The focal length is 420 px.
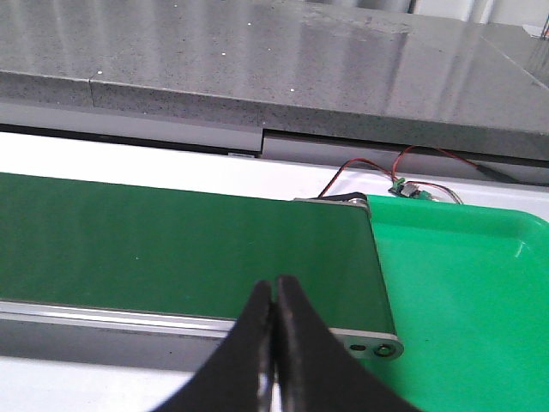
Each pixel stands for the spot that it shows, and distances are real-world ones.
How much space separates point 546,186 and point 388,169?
0.776 feet

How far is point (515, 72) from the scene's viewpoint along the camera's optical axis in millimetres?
763

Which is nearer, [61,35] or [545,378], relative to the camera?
[545,378]

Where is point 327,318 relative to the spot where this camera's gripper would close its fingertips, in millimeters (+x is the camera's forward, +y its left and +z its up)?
(200, -39, -60)

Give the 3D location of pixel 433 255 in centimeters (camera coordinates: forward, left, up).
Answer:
(48.1, -18.3, -6.7)

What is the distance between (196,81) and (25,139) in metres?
0.25

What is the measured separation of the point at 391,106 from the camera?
0.58m

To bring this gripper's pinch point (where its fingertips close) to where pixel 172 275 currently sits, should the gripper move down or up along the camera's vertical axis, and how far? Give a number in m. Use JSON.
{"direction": "down", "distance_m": 0.030}

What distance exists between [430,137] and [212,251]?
1.178ft

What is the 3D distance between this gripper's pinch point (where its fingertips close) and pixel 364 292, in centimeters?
23.9

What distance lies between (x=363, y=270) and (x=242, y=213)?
12.4 cm

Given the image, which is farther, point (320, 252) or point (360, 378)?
point (320, 252)

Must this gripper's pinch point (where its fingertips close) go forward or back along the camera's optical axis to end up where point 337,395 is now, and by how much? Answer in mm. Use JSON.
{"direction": "back", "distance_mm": 53}

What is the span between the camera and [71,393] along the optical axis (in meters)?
0.32

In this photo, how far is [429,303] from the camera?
421 millimetres

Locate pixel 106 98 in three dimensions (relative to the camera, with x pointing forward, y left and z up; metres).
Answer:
(0.554, 0.215, 0.127)

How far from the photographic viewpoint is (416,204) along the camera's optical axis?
19.92 inches

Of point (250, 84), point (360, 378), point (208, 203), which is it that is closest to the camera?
point (360, 378)

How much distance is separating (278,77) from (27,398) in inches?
19.13

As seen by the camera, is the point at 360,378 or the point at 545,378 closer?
the point at 360,378

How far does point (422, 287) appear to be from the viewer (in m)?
0.44

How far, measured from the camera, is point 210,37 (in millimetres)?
741

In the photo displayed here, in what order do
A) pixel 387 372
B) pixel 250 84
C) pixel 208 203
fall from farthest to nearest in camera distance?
pixel 250 84
pixel 208 203
pixel 387 372

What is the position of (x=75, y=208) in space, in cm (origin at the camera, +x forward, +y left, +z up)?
(38.2, 17.7, -1.1)

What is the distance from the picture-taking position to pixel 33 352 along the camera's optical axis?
338 mm

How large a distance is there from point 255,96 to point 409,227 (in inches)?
10.18

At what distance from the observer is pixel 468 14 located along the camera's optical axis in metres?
1.07
